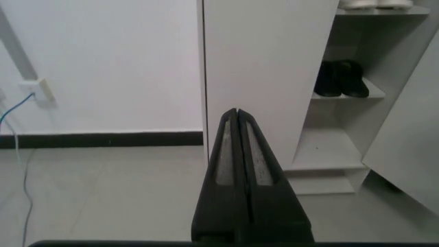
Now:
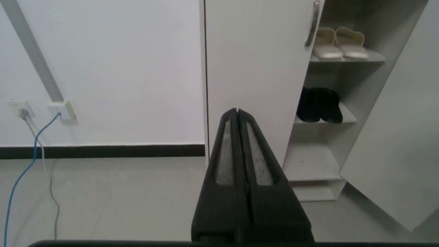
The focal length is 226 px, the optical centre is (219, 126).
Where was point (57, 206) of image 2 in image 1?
[31, 203]
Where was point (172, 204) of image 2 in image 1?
[165, 199]
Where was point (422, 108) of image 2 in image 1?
out of view
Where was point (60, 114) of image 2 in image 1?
[33, 94]
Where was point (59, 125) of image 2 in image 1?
[34, 108]
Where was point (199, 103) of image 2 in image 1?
[197, 81]
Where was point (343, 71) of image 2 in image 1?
[365, 39]
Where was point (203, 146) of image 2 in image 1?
[201, 134]
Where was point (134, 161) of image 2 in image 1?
[123, 151]
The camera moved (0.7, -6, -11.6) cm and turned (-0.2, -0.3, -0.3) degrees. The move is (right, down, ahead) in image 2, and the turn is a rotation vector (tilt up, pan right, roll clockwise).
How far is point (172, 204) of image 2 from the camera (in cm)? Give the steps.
Same point in image 1: (165, 199)
Lens distortion: small
With the camera's turn undone = (165, 199) rotated by (0.2, 0.3, 0.3) degrees = (166, 198)
Parallax in x = 166 − 172 = -6 px, too small to triangulate
Depth ≈ 81.4 cm
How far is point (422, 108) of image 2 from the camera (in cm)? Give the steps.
Same point in image 1: out of view, so can't triangulate
Depth ≈ 49.3 cm
